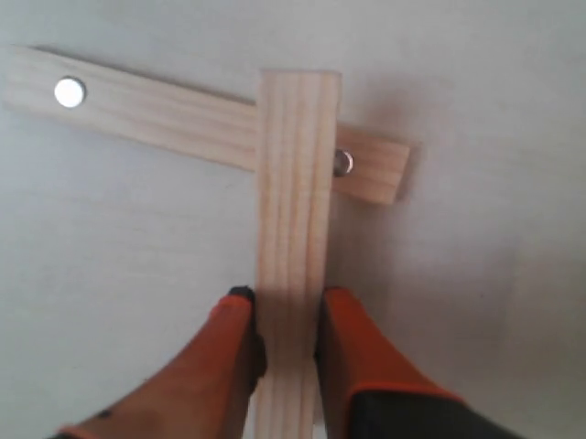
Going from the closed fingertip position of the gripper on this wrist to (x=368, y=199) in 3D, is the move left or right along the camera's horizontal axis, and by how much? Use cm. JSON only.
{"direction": "right", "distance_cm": 2.1}

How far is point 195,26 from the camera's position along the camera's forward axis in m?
0.120

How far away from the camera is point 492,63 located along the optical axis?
120mm

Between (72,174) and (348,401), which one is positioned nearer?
(348,401)

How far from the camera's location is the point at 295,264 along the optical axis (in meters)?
0.106

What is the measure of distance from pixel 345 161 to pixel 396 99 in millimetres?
23

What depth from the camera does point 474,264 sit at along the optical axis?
0.130 m

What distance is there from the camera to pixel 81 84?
0.381 ft

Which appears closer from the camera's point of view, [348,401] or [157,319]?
[348,401]

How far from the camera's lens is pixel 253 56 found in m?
0.121

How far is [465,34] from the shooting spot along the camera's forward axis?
11.8 cm

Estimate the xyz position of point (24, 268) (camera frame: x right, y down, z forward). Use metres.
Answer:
(-0.079, 0.020, 0.134)

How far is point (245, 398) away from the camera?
0.068 m

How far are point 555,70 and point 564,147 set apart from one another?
21mm

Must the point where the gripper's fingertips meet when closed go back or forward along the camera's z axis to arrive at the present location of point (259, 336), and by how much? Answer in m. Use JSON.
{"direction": "back", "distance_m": 0.031}

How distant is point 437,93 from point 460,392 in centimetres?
9.0

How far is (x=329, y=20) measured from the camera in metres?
0.119

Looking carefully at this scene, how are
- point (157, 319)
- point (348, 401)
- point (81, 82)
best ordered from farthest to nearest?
point (157, 319), point (81, 82), point (348, 401)

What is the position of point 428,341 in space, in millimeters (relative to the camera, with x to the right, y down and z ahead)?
(41, 42, 136)

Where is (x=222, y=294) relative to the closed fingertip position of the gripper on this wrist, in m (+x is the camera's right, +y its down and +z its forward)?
(-0.020, -0.004, 0.014)

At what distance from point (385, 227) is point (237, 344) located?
6.0 cm

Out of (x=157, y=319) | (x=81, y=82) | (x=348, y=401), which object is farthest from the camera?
(x=157, y=319)

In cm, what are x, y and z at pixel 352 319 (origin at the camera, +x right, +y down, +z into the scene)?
(1.3, 2.5, 9.6)

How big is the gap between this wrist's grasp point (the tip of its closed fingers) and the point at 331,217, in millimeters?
31

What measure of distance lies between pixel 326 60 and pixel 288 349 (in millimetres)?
74
